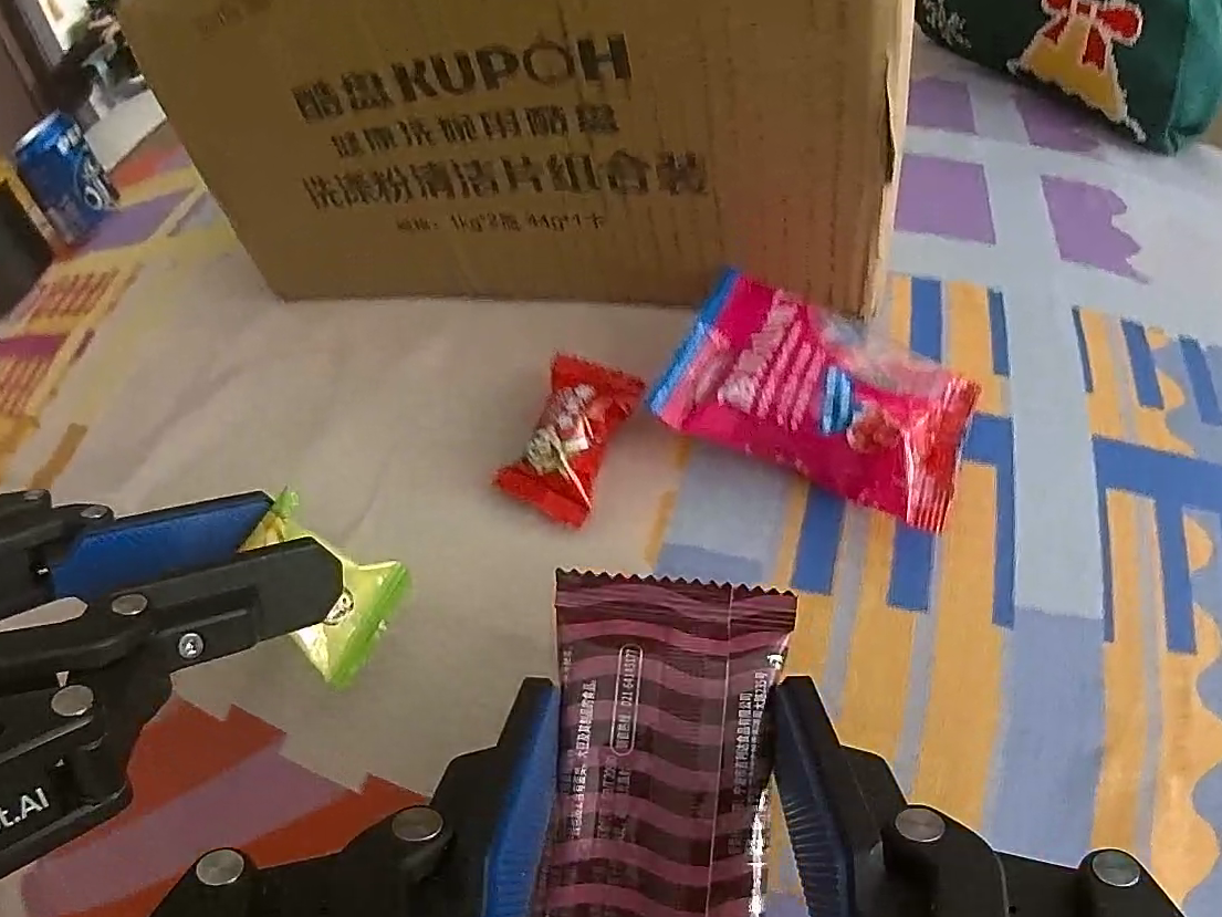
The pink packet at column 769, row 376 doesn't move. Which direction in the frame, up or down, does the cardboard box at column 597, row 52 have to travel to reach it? Down
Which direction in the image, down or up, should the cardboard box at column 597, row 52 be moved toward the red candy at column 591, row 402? Down
